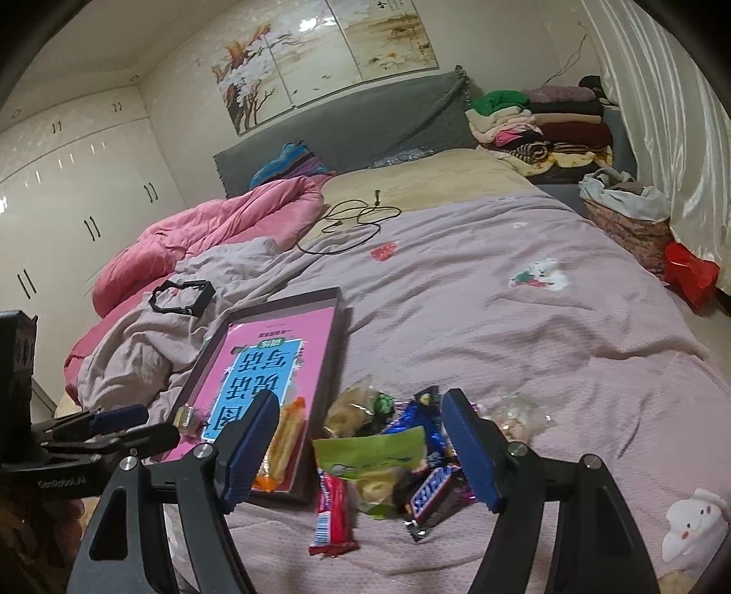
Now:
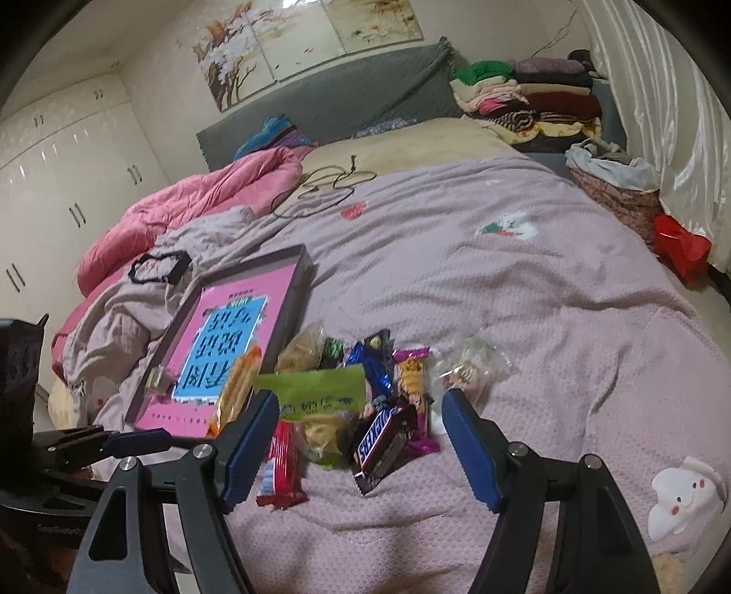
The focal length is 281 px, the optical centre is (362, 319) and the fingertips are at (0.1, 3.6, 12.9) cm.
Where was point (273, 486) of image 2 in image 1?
[328, 538]
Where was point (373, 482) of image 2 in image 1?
[426, 530]
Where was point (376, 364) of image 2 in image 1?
[428, 421]
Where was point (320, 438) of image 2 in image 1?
[377, 494]
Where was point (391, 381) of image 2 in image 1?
[441, 436]
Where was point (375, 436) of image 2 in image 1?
[432, 491]
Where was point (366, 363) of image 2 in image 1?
[421, 422]
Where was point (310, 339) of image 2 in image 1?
[362, 396]
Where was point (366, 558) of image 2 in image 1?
out of view
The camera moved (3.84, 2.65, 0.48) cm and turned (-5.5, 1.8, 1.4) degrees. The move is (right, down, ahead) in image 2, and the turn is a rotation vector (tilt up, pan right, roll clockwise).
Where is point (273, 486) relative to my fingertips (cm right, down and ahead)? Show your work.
In image 1: (328, 538)
Lens distortion: too large to triangulate
Depth ≈ 17.6 cm
Right of the camera ≈ -6.7 cm
Down from the camera ≈ 12.5 cm
From the fingertips = (right, down, depth) - fingertips = (-6.7, 12.5, 17.6) - (0.1, 3.6, 12.9) = (-6.8, 8.9, 4.7) cm
Between the fingers? no
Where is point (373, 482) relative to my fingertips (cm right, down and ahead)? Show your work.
In image 1: (426, 530)
Lens distortion: too large to triangulate
Depth ≈ 17.6 cm
Right of the camera ≈ 0.8 cm
Down from the camera ≈ 11.6 cm
From the fingertips = (right, down, depth) - fingertips = (0.8, 11.6, 17.6) - (0.1, 3.6, 12.9) = (0.7, 8.0, 4.7) cm
Between the fingers? no
